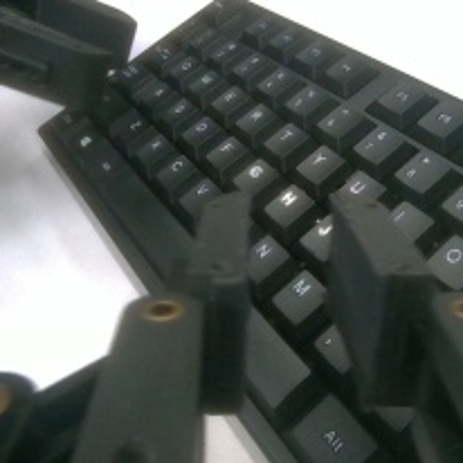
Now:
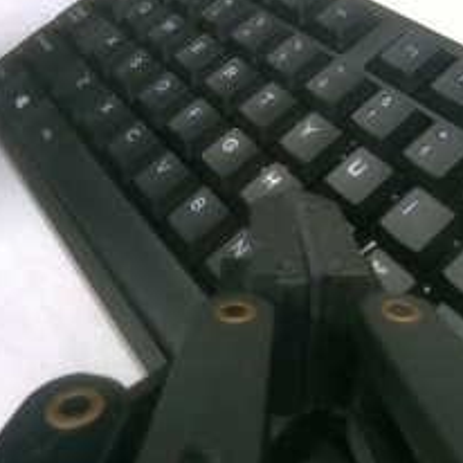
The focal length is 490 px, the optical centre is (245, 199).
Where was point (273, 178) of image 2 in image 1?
[289, 197]
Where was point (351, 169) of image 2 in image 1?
[353, 188]
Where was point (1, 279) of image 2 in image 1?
[65, 284]
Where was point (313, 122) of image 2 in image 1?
[323, 153]
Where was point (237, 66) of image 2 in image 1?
[261, 110]
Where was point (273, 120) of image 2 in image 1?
[290, 152]
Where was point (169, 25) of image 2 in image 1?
[206, 79]
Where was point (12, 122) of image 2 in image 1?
[76, 158]
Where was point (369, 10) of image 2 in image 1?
[369, 65]
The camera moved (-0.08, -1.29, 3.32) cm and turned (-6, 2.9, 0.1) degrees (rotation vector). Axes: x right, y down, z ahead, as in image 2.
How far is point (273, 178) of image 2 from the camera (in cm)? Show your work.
Match in image 1: (289, 197)
Lens distortion: small
Corrected for the turn = (289, 197) rotated by (6, -2.9, -0.1) degrees = (264, 146)
Parallax in y = 146 − 178 = -32 px
Pixels from centre = 146 − 199 = -53 px
Depth = (focal length × move down − pixels from centre × move ahead) / parallax = (490 × (-1.29) − (-53) × 3.32) / (-32) = (-632.1 − (-175.96)) / (-32) = -456.14 / (-32) = 14.3 cm
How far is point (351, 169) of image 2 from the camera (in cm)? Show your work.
Match in image 1: (353, 188)
Lens distortion: small
Corrected for the turn = (353, 188) rotated by (6, -2.9, -0.1) degrees = (328, 137)
Parallax in y = 137 − 169 = -32 px
Pixels from centre = 137 − 199 = -62 px
Depth = (focal length × move down − pixels from centre × move ahead) / parallax = (490 × (-1.29) − (-62) × 3.32) / (-32) = (-632.1 − (-205.84)) / (-32) = -426.26 / (-32) = 13.3 cm
